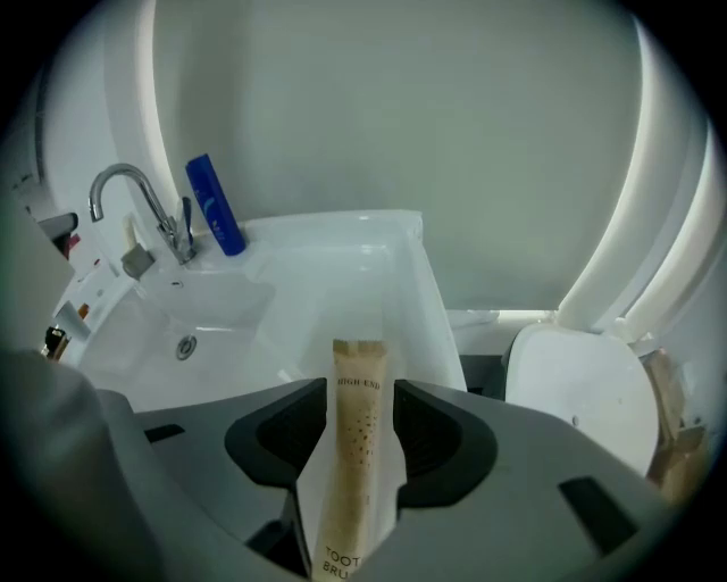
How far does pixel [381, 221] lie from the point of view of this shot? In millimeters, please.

277 mm

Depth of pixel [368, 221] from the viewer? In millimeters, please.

279 mm

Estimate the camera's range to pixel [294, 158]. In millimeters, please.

307 mm

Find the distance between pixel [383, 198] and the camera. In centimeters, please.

35.4 cm

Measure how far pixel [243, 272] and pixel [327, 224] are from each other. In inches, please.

6.7 in

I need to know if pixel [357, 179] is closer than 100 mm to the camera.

No

